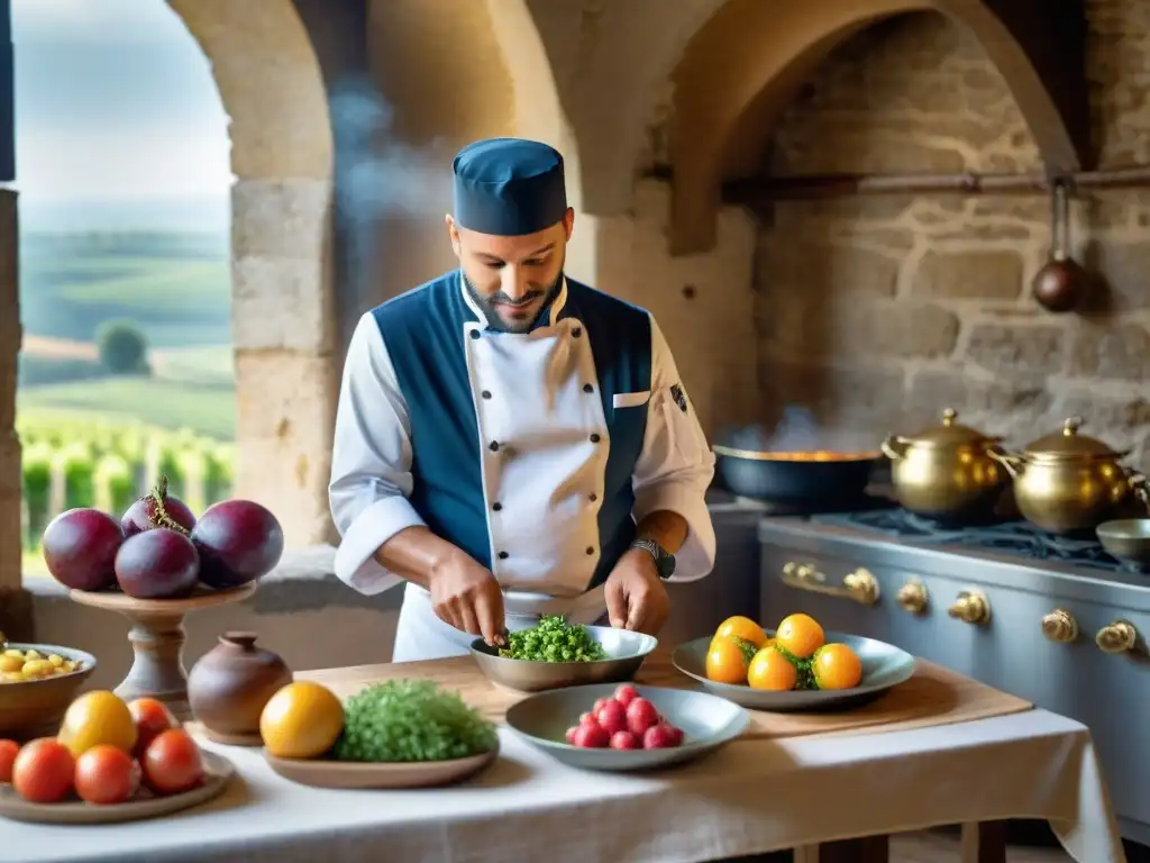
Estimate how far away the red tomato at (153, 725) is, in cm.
195.6
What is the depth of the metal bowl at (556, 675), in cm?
232.8
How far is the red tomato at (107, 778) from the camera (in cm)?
182.3
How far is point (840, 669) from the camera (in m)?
2.307
